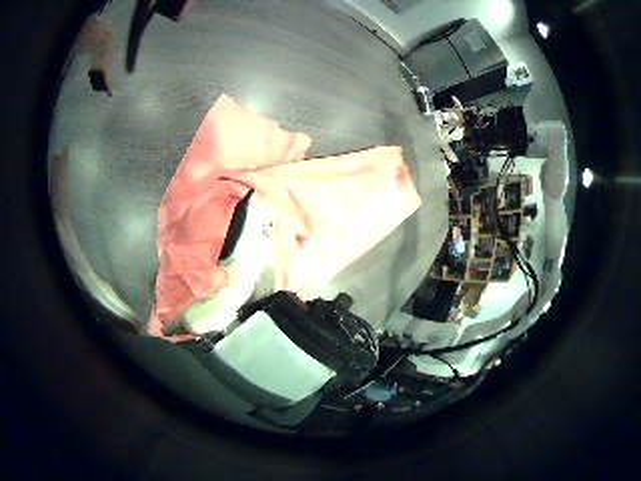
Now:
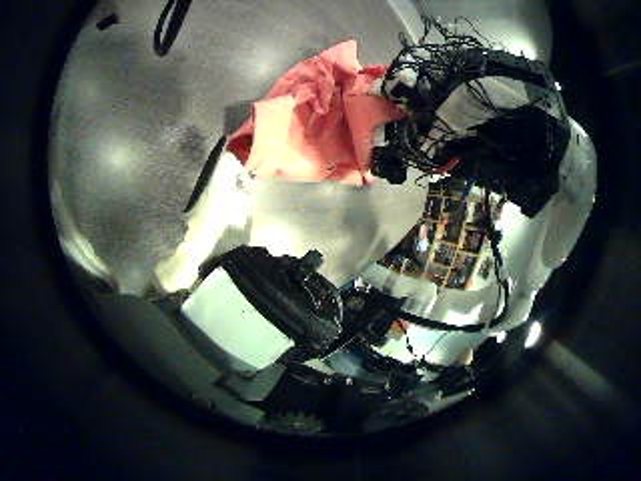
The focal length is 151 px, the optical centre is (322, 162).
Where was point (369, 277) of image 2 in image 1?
[390, 326]
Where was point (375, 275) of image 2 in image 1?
[396, 324]
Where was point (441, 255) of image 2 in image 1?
[481, 249]
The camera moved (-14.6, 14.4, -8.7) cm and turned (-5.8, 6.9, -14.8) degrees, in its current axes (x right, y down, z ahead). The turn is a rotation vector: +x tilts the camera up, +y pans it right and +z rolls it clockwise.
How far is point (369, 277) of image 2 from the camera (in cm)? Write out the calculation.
Match in image 1: (390, 326)
Lens distortion: too large to triangulate
Depth by eye ≈ 49.8 cm
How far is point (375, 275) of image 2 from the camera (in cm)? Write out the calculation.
Match in image 1: (396, 324)
Lens distortion: too large to triangulate
Depth by eye ≈ 49.0 cm
